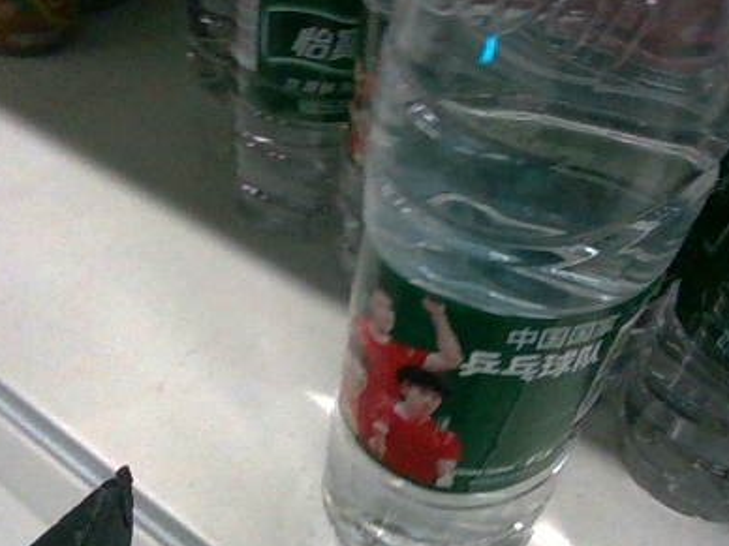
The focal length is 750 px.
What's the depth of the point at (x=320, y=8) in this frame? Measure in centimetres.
About 26.1 cm
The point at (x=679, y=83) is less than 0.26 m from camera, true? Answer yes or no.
Yes
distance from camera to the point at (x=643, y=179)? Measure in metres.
About 0.124 m
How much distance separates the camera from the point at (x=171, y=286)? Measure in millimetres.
About 300 mm
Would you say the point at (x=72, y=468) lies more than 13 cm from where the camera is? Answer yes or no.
Yes
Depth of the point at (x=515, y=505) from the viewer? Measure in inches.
About 7.0 in
